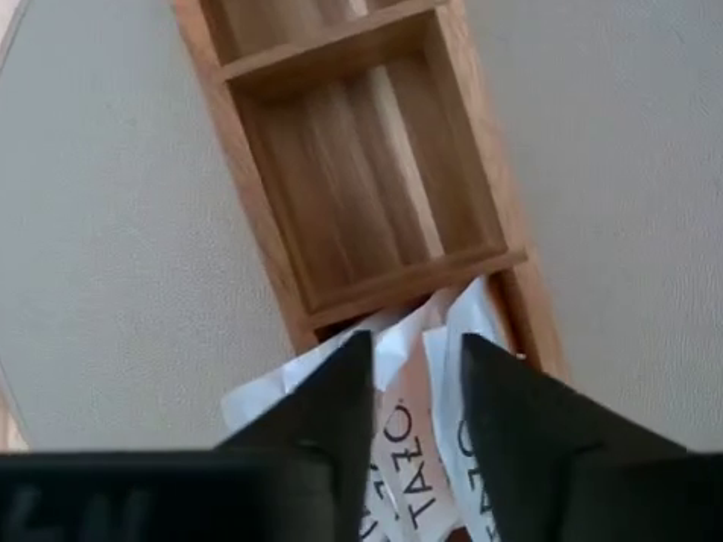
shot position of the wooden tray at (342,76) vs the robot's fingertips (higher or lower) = higher
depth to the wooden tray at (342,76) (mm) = 176
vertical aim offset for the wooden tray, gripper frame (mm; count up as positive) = 62
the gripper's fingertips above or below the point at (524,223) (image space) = below
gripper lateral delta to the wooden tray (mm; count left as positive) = 22
